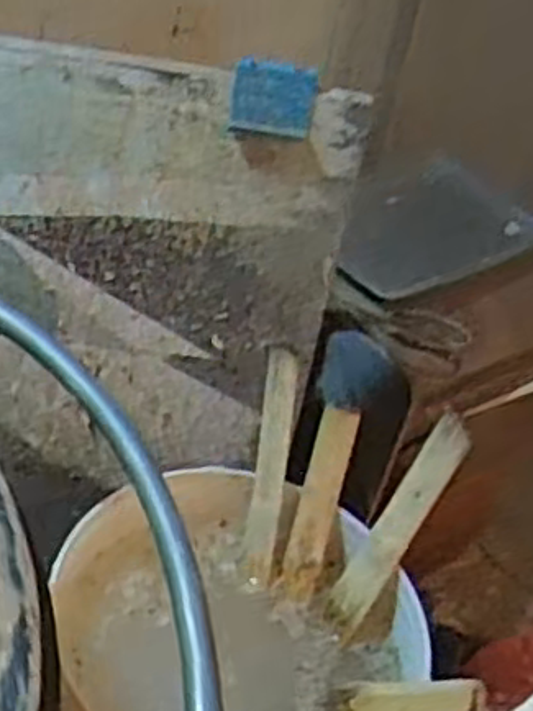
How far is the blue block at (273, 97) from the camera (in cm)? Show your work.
Opposite edges: (231, 90), (314, 102)
True span ≈ 6.9 cm
Span in pixels = √((314 − 231)² + (102 − 90)²) = 84 px
Focal length ≈ 1010 px
Distance = focal length × true span / span in pixels = 1010 × 6.9 / 84 = 83.0 cm
